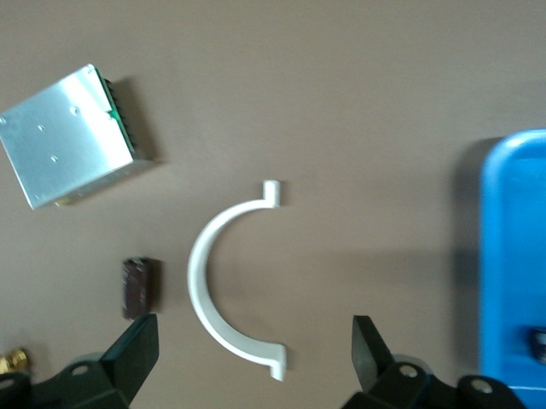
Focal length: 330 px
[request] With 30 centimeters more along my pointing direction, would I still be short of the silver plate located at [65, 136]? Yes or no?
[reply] no
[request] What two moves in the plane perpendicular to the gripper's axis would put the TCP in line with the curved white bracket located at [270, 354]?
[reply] The gripper should go 0.4 centimeters right and 10.2 centimeters down.
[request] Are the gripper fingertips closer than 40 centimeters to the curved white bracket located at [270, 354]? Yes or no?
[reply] yes
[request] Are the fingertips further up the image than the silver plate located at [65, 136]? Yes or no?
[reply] No.
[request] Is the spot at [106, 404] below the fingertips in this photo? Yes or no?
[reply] Yes.
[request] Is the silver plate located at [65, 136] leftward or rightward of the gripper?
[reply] I'd say left.
